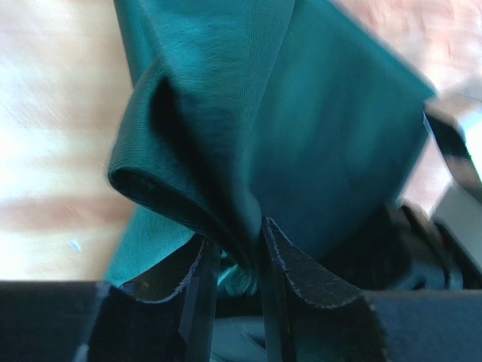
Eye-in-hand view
Query: Are the gripper fingertips closer than 2.6cm to the cloth at <273, 128>? (yes/no)
Result: no
